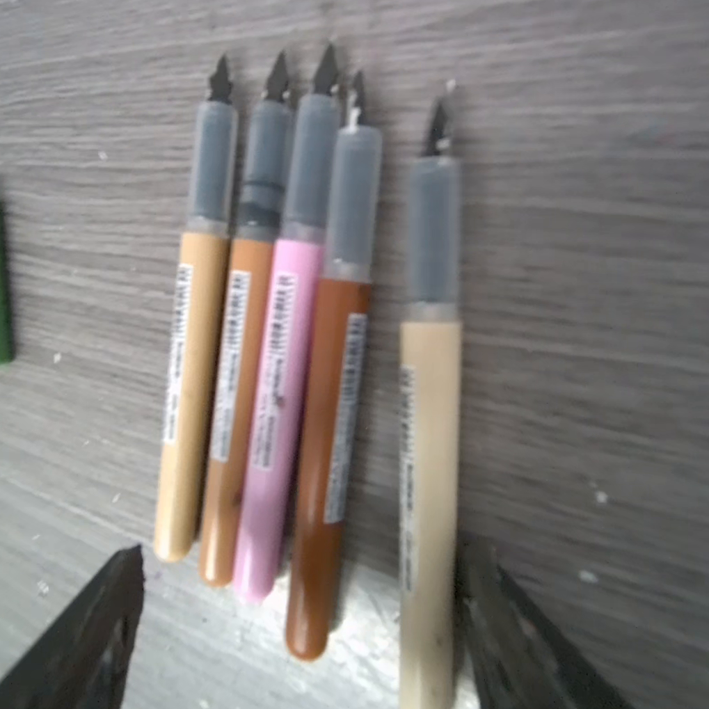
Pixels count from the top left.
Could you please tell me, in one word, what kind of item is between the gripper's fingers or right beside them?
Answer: Pen
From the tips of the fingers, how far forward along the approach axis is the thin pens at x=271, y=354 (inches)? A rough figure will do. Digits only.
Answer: 1
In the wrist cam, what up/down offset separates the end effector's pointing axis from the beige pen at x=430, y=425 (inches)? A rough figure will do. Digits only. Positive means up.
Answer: 1
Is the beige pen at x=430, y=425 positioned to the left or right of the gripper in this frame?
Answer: right
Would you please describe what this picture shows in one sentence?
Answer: Five brush-style pens with dark tips and grey grips, in tan, orange-brown, pink, brown and beige, lie on a grey wood-grain surface, with dark gripper fingers at the bottom edge.
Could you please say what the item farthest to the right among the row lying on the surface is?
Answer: A beige pen with a dark tip
